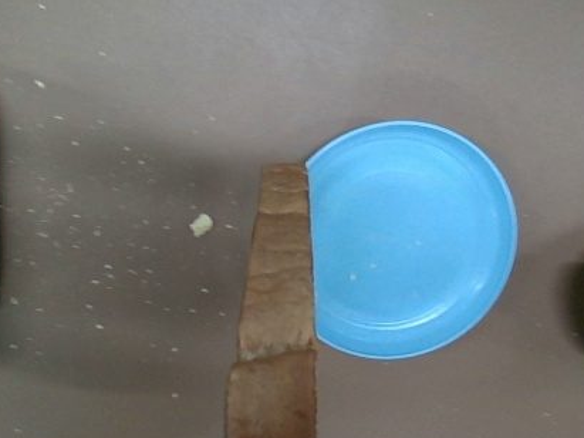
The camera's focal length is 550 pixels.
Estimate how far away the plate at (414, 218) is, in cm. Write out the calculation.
Actual size ≈ 19.6 cm
Edge pixels: (408, 122), (420, 353)
Size in pixels = √((420 − 408)² + (353 − 122)²) = 231 px
Distance = focal length × actual size ÷ size in pixels = 550 × 19.6 ÷ 231 = 46.7 cm
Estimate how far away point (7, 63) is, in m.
0.398
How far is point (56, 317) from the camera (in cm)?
45.3
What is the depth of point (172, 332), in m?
0.466
